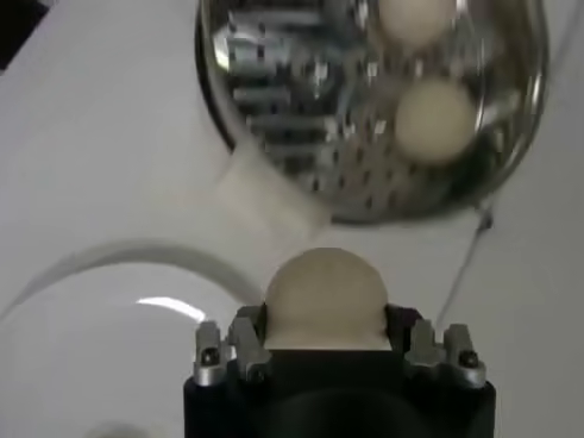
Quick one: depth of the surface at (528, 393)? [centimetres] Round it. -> 44
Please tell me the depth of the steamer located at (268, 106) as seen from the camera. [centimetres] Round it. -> 34
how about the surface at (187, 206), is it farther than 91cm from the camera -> Nope.
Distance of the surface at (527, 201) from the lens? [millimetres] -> 538
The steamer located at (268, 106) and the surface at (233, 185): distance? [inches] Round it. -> 6
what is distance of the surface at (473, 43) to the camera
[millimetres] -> 387
